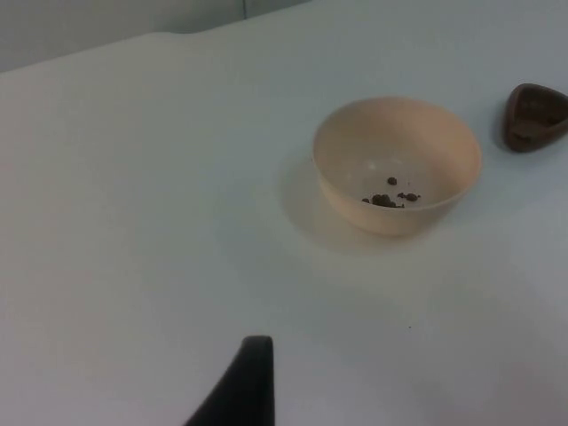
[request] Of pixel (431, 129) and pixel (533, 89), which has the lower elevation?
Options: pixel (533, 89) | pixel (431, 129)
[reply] pixel (533, 89)
